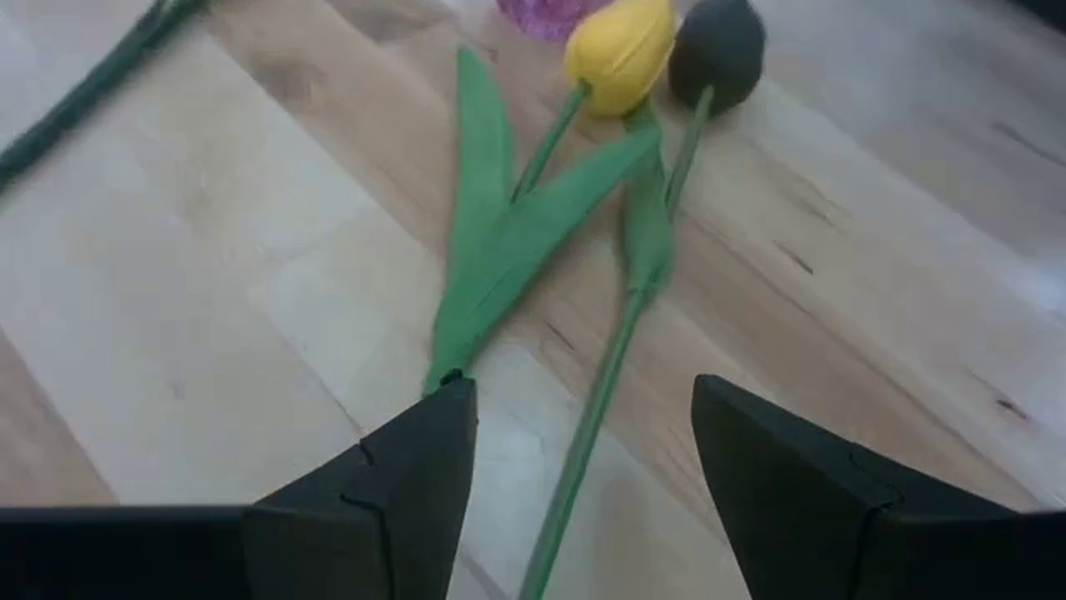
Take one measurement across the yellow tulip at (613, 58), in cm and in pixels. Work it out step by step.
Actual span ≈ 3.6 cm
Edges: (565, 58), (667, 58)
Apparent span = 667 - 565 = 102 px
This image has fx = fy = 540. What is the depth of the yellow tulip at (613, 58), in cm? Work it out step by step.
Distance = focal length * actual span / apparent span = 540 * 3.6 / 102 = 19.1 cm
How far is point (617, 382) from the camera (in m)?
0.144
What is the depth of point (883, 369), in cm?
16.4
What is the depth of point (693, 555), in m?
0.125
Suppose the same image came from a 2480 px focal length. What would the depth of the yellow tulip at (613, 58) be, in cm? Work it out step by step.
Distance = focal length * actual span / apparent span = 2480 * 3.6 / 102 = 87.5 cm
